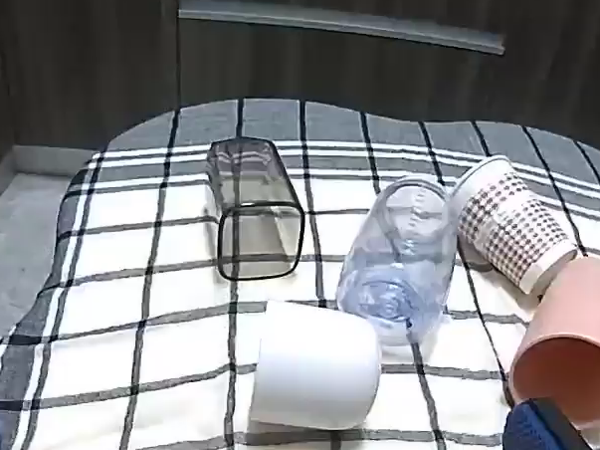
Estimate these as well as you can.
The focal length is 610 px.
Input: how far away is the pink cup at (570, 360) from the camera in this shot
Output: 333 millimetres
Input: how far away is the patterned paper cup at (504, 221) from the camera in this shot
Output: 414 millimetres
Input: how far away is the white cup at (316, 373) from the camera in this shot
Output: 300 millimetres
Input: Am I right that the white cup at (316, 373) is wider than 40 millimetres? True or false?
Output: true
